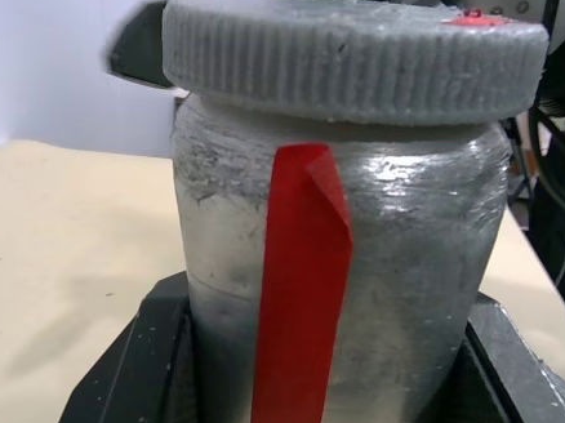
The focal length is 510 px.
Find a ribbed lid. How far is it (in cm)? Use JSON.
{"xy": [355, 50], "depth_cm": 5.4}
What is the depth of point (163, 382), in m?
0.062
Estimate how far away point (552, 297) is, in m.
0.436
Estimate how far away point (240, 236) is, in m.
0.062
